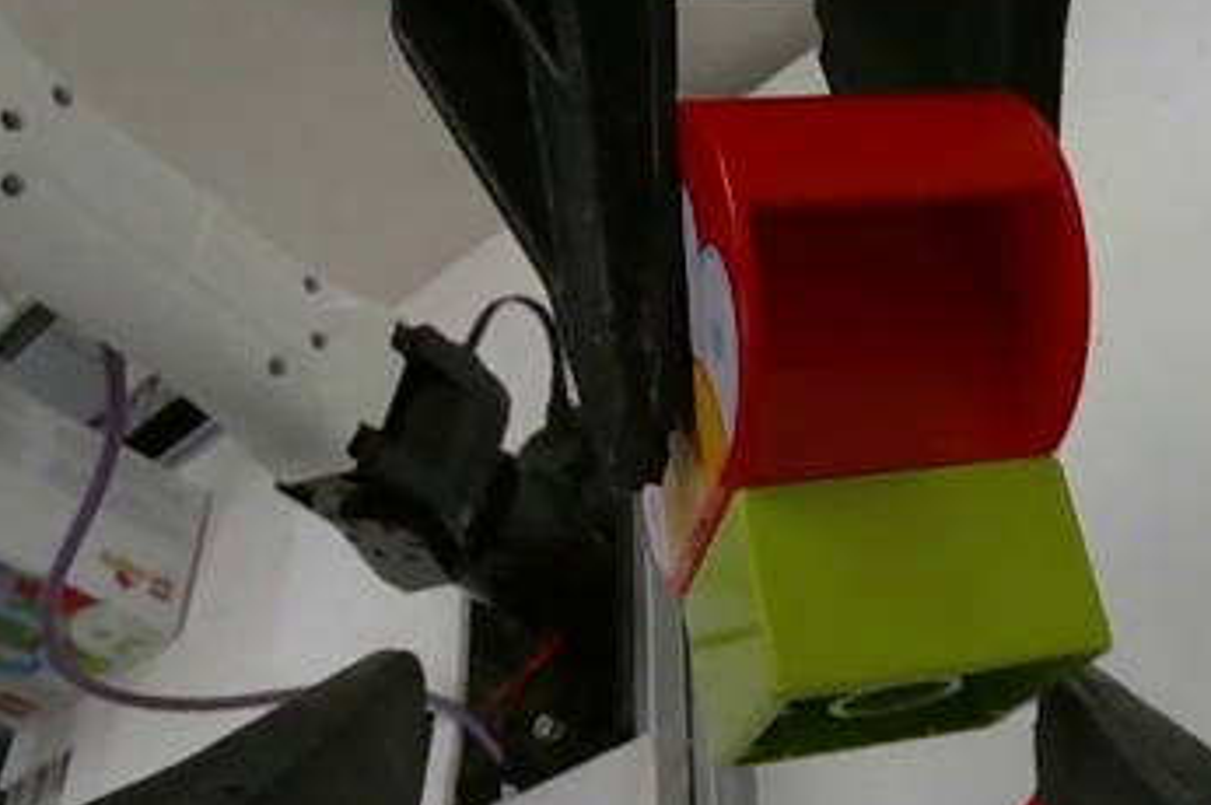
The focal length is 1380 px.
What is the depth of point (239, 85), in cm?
74.7
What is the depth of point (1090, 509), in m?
0.472
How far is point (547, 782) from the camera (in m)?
0.570
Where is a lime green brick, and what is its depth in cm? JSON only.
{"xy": [894, 603], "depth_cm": 11.9}
